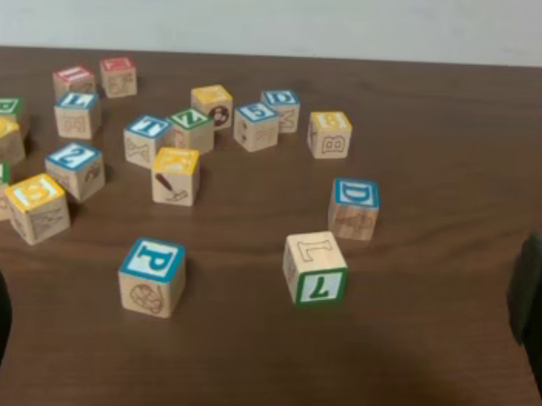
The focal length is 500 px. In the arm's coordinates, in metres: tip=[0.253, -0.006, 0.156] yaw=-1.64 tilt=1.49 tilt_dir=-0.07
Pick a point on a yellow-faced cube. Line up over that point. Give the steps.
Yellow-faced cube: at (37, 196)
Where the gripper would land: below the image
Offset right in the image ≈ -0.138 m
Offset up in the image ≈ 0.193 m
Image right, in the arm's axes = (cos(yaw), sin(yaw)) = (cos(-1.64), sin(-1.64)) = (-0.069, -0.998)
Image up, in the arm's axes = (-sin(yaw), cos(yaw)) = (0.998, -0.069)
Move = offset right * image right + offset up * image up = -0.138 * (-0.069, -0.998) + 0.193 * (0.998, -0.069) = (0.202, 0.124) m
New position = tip + move = (0.253, -0.006) + (0.202, 0.124) = (0.455, 0.118) m
Distance to move = sqrt(0.202^2 + 0.124^2) = 0.237 m
Lined up already (within 0.02 m)? 0.237 >= 0.02, so no
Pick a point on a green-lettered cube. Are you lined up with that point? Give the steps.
Green-lettered cube: at (314, 265)
Where the gripper would land: below the image
Offset right in the image ≈ 0.038 m
Offset up in the image ≈ 0.148 m
Image right, in the arm's axes = (cos(yaw), sin(yaw)) = (cos(-1.64), sin(-1.64)) = (-0.069, -0.998)
Image up, in the arm's axes = (-sin(yaw), cos(yaw)) = (0.998, -0.069)
Move = offset right * image right + offset up * image up = 0.038 * (-0.069, -0.998) + 0.148 * (0.998, -0.069) = (0.145, -0.048) m
New position = tip + move = (0.253, -0.006) + (0.145, -0.048) = (0.398, -0.054) m
Distance to move = sqrt(0.145^2 + (-0.048)^2) = 0.153 m
Lined up (within 0.02 m)? 0.153 >= 0.02, so no
